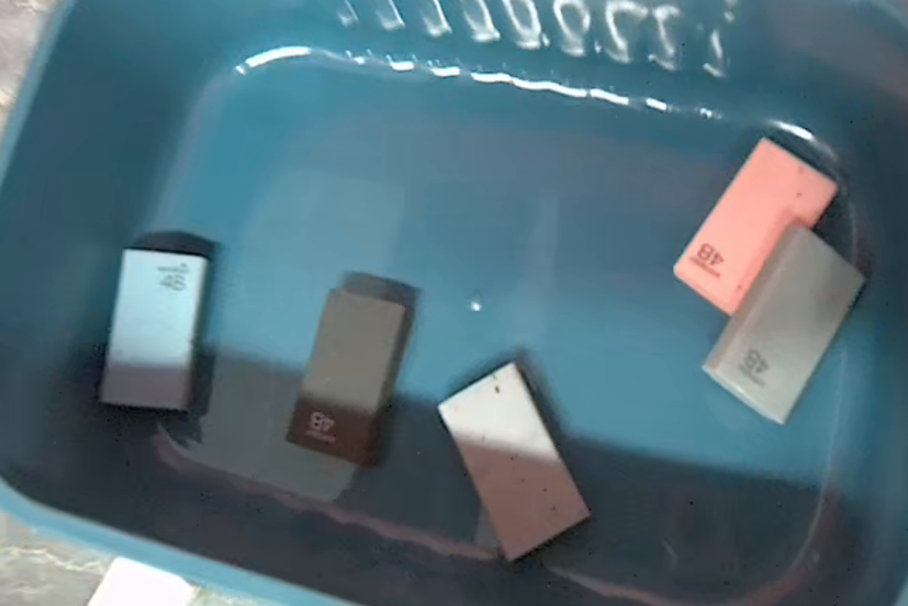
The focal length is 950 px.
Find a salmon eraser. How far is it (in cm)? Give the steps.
Position in the image: (783, 193)
Endpoints: (706, 298), (803, 160)
Span in pixels = √((803 - 706)² + (298 - 160)²) = 169 px
Actual span ≈ 4.6 cm
Distance from the camera = focal length · actual span / span in pixels = 950 · 4.6 / 169 = 25.9 cm
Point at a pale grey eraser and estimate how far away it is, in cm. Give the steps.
Position in the image: (773, 345)
Endpoints: (740, 398), (831, 249)
Span in pixels = √((831 - 740)² + (398 - 249)²) = 175 px
Actual span ≈ 4.4 cm
Distance from the camera = focal length · actual span / span in pixels = 950 · 4.4 / 175 = 23.9 cm
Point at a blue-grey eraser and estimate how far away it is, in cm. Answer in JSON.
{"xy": [165, 280], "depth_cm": 29.2}
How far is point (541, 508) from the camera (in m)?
0.254
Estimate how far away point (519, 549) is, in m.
0.252
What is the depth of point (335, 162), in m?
0.304
